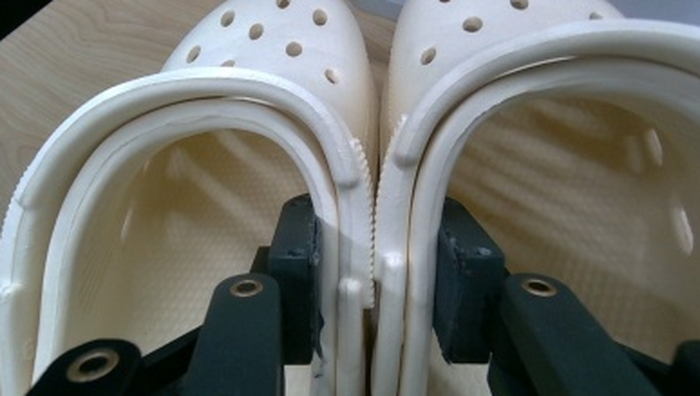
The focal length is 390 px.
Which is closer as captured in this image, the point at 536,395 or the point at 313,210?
the point at 536,395

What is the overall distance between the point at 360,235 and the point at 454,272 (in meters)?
0.023

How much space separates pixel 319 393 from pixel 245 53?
104 mm

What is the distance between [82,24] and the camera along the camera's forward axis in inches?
12.75

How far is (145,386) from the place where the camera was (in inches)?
2.30

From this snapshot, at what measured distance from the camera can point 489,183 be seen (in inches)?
6.78

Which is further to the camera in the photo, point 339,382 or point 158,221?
point 158,221

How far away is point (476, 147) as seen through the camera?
0.569 ft

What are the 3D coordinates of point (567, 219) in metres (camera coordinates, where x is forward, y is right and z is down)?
(0.158, 0.086, 0.009)

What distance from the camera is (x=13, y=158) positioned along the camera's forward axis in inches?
10.09

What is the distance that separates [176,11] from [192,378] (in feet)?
1.072

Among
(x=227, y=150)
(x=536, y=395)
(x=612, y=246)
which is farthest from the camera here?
(x=227, y=150)

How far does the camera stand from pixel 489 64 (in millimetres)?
79

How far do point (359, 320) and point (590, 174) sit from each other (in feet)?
0.393

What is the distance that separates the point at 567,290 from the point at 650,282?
90 millimetres

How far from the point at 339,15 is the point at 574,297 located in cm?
13.3

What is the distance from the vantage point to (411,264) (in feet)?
0.291

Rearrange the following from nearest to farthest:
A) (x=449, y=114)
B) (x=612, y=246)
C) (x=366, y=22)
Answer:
(x=449, y=114)
(x=612, y=246)
(x=366, y=22)

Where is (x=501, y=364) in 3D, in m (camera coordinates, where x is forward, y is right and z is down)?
(0.072, 0.028, 0.030)

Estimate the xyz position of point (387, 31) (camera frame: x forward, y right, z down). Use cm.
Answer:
(24.4, 2.3, -10.3)

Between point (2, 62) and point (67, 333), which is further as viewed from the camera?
point (2, 62)

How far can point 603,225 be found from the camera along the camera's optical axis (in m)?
0.150

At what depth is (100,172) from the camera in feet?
0.326
